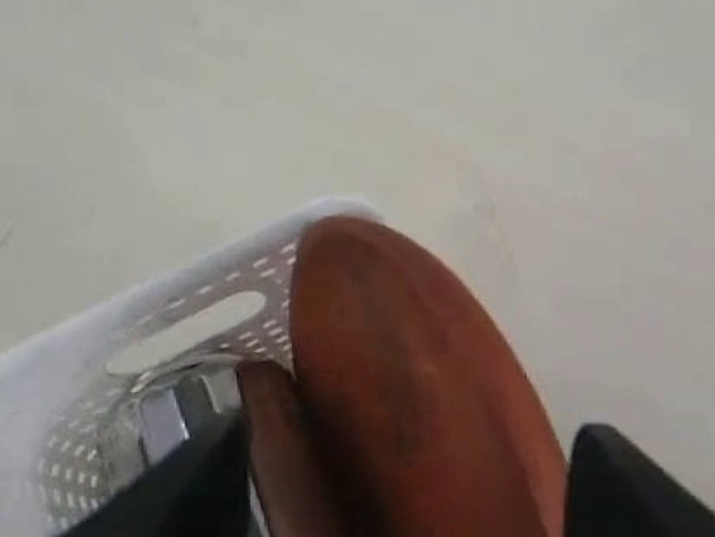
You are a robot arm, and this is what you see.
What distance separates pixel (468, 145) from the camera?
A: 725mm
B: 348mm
B: 348mm

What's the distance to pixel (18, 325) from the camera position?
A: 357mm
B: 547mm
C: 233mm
A: 357mm

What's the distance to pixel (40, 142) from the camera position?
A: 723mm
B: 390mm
B: 390mm

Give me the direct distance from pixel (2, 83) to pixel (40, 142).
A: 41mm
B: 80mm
A: 41mm

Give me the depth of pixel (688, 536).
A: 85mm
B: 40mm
A: 85mm

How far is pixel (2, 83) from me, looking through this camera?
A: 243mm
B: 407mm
B: 407mm

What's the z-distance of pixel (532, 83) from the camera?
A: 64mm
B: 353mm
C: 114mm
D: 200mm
B: 353mm

